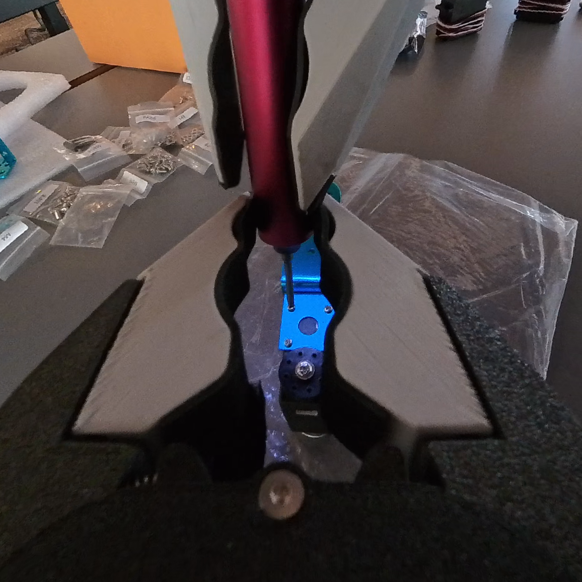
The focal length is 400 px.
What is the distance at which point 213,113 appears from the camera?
0.111 m

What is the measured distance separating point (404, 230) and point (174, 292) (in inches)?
7.51

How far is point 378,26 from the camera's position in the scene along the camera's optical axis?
0.270ft

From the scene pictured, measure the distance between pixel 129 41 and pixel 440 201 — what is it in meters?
0.366

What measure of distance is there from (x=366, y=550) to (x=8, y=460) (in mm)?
52

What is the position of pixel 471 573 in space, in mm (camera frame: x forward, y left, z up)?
(50, -20, -31)

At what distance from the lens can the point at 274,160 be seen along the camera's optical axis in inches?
4.42

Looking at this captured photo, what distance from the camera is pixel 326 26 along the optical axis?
8.6cm

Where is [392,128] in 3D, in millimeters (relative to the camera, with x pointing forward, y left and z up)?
(309, -83, 134)

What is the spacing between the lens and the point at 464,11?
35.7cm

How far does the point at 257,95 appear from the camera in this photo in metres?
0.098

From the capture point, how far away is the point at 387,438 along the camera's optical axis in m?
0.071

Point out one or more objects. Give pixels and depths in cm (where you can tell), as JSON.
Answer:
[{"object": "black servo horn", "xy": [301, 372], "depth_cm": 15.2}, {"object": "small blue metal bracket", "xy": [306, 323], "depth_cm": 16.2}, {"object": "crumpled clear bag", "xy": [456, 222]}]

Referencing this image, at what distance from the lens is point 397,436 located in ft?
0.225
